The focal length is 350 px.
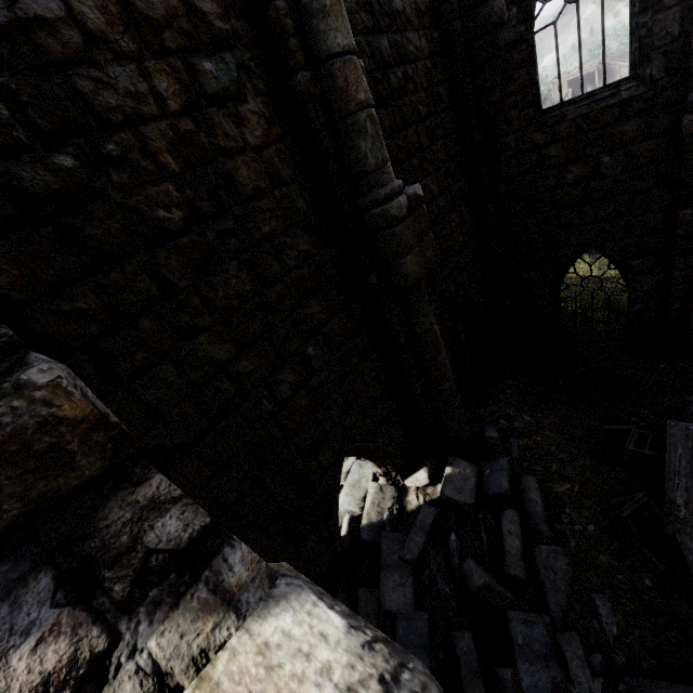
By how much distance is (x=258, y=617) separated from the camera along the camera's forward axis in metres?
1.10

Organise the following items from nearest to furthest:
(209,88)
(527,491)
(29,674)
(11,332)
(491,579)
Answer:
(29,674) < (11,332) < (209,88) < (491,579) < (527,491)

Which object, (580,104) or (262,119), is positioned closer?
(262,119)

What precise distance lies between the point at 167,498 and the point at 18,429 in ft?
1.74

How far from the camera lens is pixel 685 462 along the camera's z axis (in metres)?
5.31

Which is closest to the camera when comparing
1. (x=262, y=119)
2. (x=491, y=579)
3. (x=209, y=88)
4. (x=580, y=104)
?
(x=209, y=88)

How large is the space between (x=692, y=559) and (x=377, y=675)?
5689 millimetres

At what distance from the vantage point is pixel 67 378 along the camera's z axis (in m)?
1.23

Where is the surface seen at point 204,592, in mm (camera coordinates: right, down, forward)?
(-471, 815, 1146)

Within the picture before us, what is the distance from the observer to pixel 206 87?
3.59 metres

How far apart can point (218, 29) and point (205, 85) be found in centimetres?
65

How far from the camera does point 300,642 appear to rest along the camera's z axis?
1.01 meters

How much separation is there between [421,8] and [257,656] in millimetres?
9292

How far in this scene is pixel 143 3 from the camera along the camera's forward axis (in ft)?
10.3

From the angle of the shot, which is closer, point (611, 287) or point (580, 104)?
point (580, 104)

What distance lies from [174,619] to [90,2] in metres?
4.37

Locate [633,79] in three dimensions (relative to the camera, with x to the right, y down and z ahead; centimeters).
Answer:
(530, -492, 639)

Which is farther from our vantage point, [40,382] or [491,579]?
[491,579]

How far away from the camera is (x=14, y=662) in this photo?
102 centimetres

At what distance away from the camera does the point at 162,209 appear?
334 centimetres

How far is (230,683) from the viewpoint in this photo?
3.20 feet

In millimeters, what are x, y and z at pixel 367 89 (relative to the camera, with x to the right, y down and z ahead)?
(280, -3409, 4594)

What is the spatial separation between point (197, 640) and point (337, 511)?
15.6 feet
